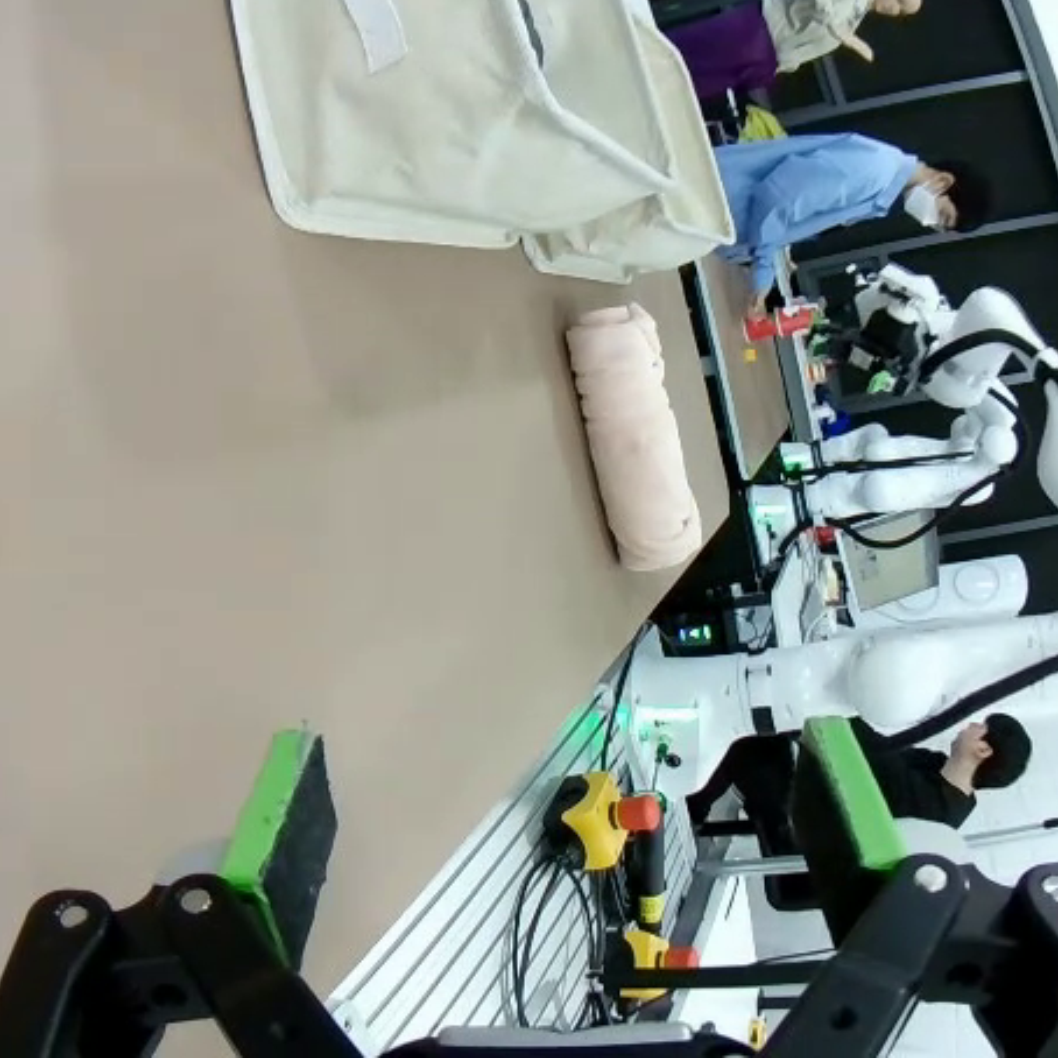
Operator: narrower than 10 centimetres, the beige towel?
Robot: yes
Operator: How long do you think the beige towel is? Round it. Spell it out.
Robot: twenty-one centimetres
